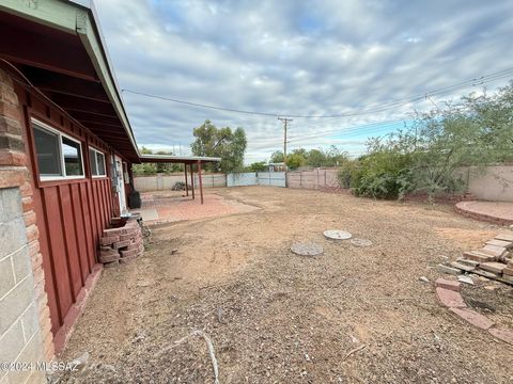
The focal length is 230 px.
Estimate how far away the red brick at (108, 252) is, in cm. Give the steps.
Edges: (99, 252), (118, 251)
True size: about 30.5 cm
Size in pixels = sqrt((118 - 99)^2 + (252 - 251)^2) = 19 px
Distance = focal length * true size / size in pixels = 230 * 30.5 / 19 = 369.2 cm
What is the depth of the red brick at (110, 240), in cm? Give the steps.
Edges: (99, 241), (119, 240)
True size: about 33.4 cm
Size in pixels = sqrt((119 - 99)^2 + (241 - 240)^2) = 20 px
Distance = focal length * true size / size in pixels = 230 * 33.4 / 20 = 384.1 cm
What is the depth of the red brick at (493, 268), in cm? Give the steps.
Edges: (479, 264), (503, 270)
True size: about 32.9 cm
Size in pixels = sqrt((503 - 479)^2 + (270 - 264)^2) = 25 px
Distance = focal length * true size / size in pixels = 230 * 32.9 / 25 = 302.7 cm
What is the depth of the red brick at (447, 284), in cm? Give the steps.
Edges: (435, 281), (460, 287)
True size: about 31.7 cm
Size in pixels = sqrt((460 - 435)^2 + (287 - 281)^2) = 26 px
Distance = focal length * true size / size in pixels = 230 * 31.7 / 26 = 280.4 cm
